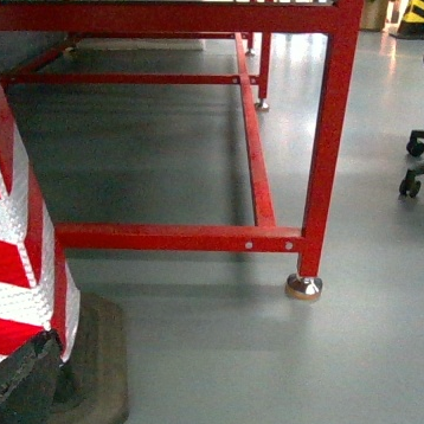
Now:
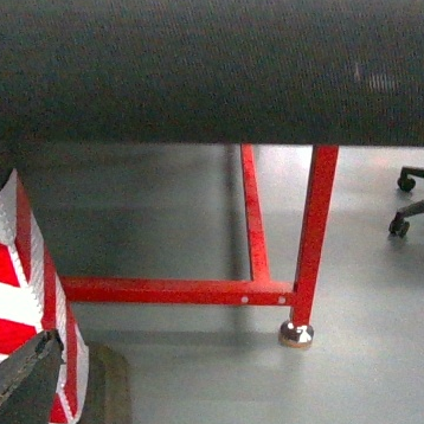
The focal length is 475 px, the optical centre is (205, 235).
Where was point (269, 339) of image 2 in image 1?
[274, 291]
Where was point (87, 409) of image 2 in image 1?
[77, 353]
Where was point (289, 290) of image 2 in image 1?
[297, 235]
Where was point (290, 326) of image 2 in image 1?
[297, 278]
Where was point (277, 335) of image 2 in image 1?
[283, 287]
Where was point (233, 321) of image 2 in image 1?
[237, 273]
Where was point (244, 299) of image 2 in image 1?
[248, 244]
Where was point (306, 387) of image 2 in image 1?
[313, 338]
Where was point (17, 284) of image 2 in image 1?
out of view
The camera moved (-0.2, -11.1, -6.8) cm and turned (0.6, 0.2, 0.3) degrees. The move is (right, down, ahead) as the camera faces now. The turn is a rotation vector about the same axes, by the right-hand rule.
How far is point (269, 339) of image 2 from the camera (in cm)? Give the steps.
Same point in image 1: (274, 291)
Lens distortion: small
Without the rotation = (274, 291) rotated by (-0.6, -0.2, -0.3) degrees = (273, 296)
Parallax in y = 296 - 339 = -43 px
Pixels from centre = 296 - 235 = 61 px
Depth = (focal length * move down - pixels from centre * move ahead) / parallax = (475 * (-11.1) - 61 * (-6.8)) / (-43) = (-5272.5 - (-414.8)) / (-43) = -4857.7 / (-43) = 113.0 cm
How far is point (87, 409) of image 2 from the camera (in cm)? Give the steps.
Same point in image 1: (77, 353)
Lens distortion: small
Without the rotation = (77, 353) rotated by (-0.6, -0.2, -0.3) degrees = (76, 359)
Parallax in y = 359 - 409 = -50 px
Pixels from centre = 359 - 235 = 124 px
Depth = (focal length * move down - pixels from centre * move ahead) / parallax = (475 * (-11.1) - 124 * (-6.8)) / (-50) = (-5272.5 - (-843.2)) / (-50) = -4429.3 / (-50) = 88.6 cm
